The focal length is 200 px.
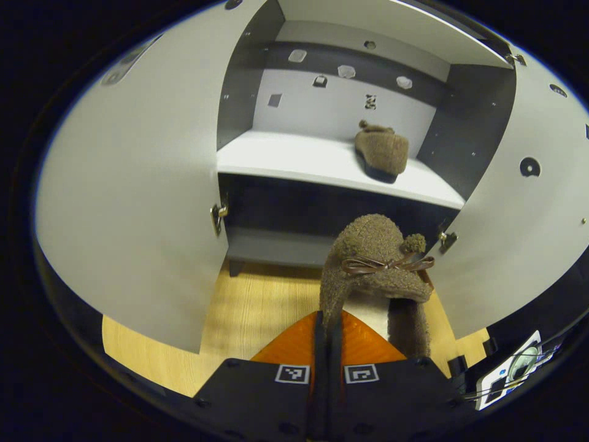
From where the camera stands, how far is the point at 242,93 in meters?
0.324

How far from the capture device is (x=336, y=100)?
403 mm

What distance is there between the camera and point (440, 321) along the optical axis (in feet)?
1.187

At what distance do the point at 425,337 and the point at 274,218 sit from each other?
0.385 meters

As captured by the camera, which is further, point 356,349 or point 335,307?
point 335,307

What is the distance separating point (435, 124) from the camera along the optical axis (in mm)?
375

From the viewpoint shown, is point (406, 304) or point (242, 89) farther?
point (242, 89)

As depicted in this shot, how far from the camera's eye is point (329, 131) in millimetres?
466

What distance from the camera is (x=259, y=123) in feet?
1.523

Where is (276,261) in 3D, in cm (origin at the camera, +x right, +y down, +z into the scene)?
(-3.4, 8.3, 35.1)

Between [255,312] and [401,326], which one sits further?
[255,312]

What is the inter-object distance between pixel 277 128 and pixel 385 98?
30.3cm

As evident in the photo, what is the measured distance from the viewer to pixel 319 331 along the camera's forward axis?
10.3 centimetres

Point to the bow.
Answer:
(378, 267)

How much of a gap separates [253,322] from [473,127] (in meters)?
0.697

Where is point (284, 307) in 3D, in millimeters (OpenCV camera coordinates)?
(-28, 214, 395)

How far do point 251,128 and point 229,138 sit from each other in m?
0.144

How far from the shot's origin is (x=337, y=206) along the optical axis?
19.53 inches

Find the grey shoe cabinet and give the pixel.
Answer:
(327, 162)
